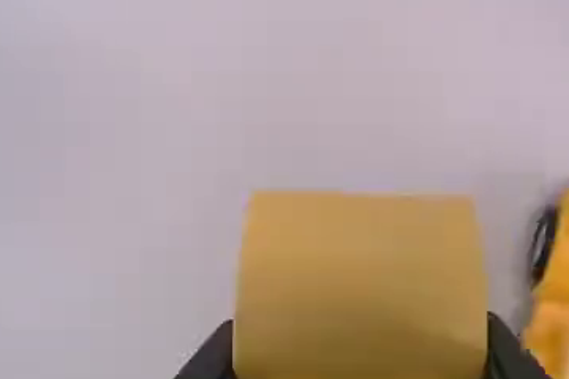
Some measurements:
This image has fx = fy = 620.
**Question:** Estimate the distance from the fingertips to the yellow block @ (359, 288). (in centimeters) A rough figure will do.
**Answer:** 2 centimeters.

